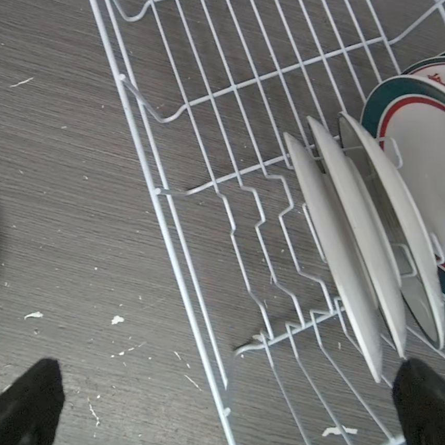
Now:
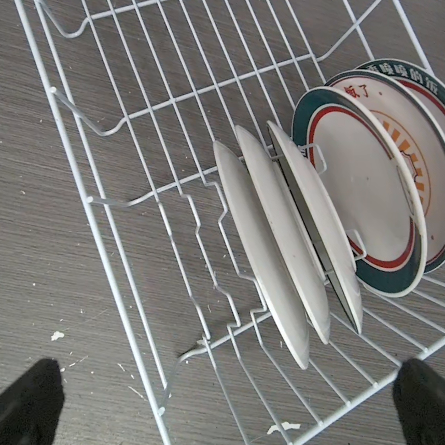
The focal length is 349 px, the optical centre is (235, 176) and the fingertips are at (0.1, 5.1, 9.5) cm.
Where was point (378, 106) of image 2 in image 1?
out of view
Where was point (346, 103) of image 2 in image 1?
[434, 94]
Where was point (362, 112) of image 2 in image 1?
out of view
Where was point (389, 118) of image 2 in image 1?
out of view
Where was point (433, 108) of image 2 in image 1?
out of view
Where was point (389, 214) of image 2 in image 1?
out of view
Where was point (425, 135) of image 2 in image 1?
out of view
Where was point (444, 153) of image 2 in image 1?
out of view
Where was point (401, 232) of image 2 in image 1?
out of view
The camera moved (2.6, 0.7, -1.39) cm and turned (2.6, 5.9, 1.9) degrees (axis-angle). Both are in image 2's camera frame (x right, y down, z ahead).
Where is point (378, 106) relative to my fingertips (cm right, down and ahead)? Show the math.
Same point in image 1: out of view, so can't triangulate
Depth ≈ 28.8 cm
Right of the camera ≈ 11.9 cm
Down from the camera ≈ -5.4 cm
Offset = (right, down, depth) - fingertips = (11.9, -5.4, 28.8) - (0.1, 5.1, 9.5) = (11.8, -10.5, 19.3) cm
Would the fingertips close on that exact spot? no
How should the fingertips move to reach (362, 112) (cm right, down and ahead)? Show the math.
Same point in image 1: out of view, so can't triangulate
Depth ≈ 25.8 cm
Right of the camera ≈ 9.4 cm
Down from the camera ≈ -4.4 cm
Offset = (right, down, depth) - fingertips = (9.4, -4.4, 25.8) - (0.1, 5.1, 9.5) = (9.3, -9.5, 16.3) cm
Would the fingertips close on that exact spot? no
